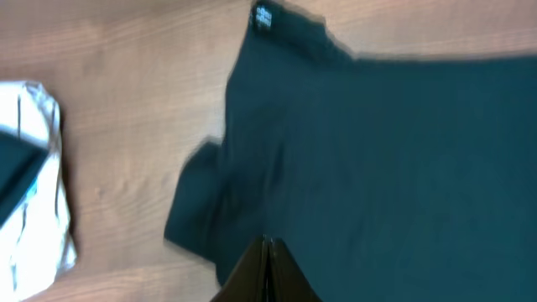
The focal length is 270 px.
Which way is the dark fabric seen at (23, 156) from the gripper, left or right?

Left.

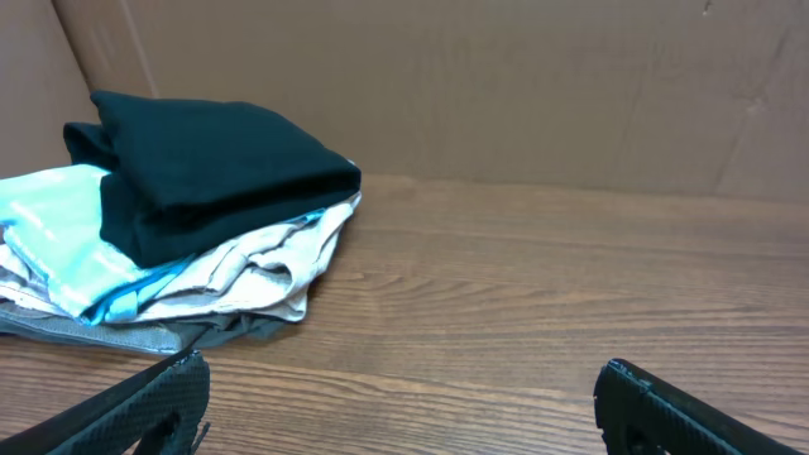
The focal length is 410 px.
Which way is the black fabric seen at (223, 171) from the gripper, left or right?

Left.

